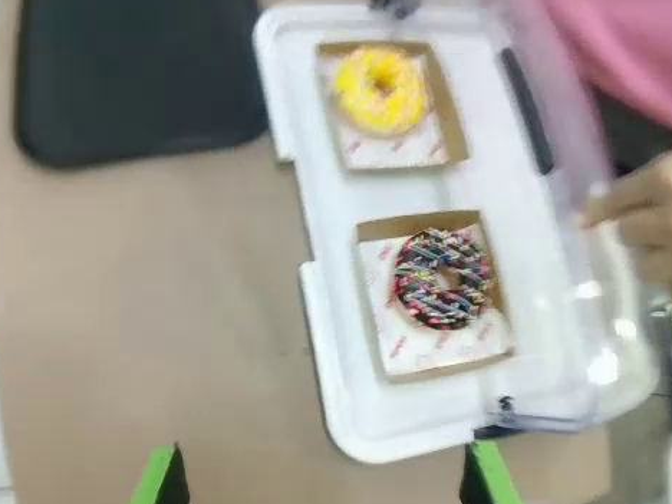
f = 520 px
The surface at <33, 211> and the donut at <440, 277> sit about 37.0 cm from each other.
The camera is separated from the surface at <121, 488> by 37.6 cm.
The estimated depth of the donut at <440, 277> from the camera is 42.0 cm.
